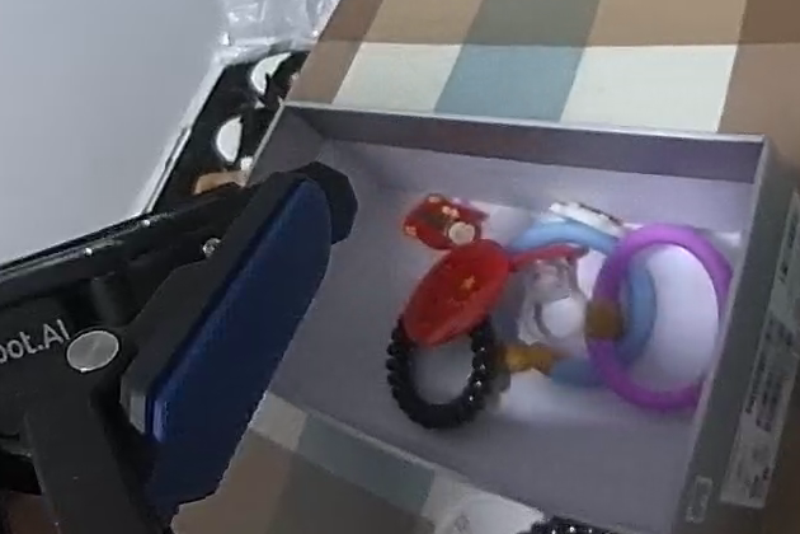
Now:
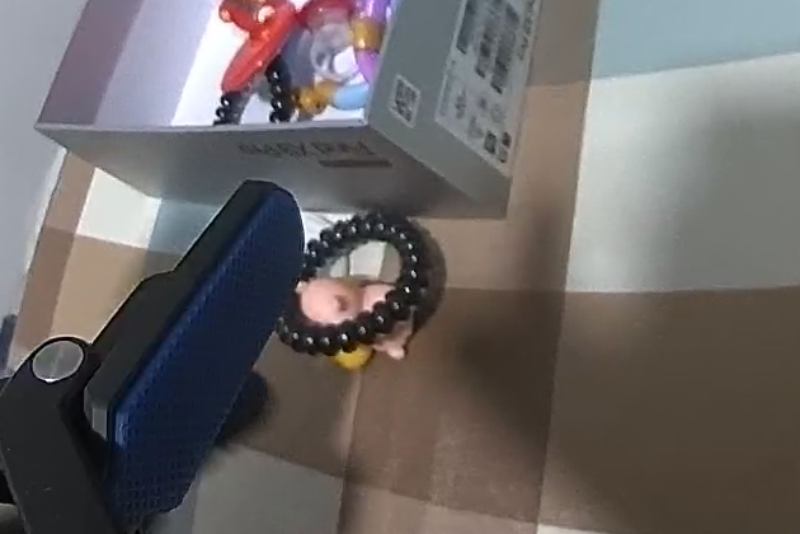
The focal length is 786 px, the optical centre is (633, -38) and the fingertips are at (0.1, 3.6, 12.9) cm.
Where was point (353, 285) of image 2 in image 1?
out of view
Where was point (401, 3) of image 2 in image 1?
[710, 388]
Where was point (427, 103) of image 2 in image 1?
[716, 489]
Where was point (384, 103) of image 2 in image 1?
[683, 513]
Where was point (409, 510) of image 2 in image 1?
out of view
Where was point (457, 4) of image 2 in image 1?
[752, 367]
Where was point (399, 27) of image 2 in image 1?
[706, 419]
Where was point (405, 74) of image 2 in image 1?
[704, 472]
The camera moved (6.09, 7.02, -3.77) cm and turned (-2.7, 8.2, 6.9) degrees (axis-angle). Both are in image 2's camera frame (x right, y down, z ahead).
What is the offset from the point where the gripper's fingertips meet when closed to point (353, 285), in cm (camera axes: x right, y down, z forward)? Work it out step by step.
Match in image 1: out of view, so can't triangulate
Depth by eye ≈ 19.8 cm
Right of the camera ≈ -7.9 cm
Down from the camera ≈ 9.1 cm
Offset = (right, down, depth) - fingertips = (-7.9, 9.1, 19.8) - (0.1, 3.6, 12.9) = (-8.0, 5.5, 6.9) cm
If I closed now, would that point be between the fingertips? no
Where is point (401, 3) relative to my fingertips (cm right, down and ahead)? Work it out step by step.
Match in image 1: (710, 388)
Lens distortion: too large to triangulate
Depth by eye ≈ 18.4 cm
Right of the camera ≈ -5.6 cm
Down from the camera ≈ 1.0 cm
Offset = (right, down, depth) - fingertips = (-5.6, 1.0, 18.4) - (0.1, 3.6, 12.9) = (-5.7, -2.6, 5.5) cm
If I closed now, would that point be between the fingertips? no
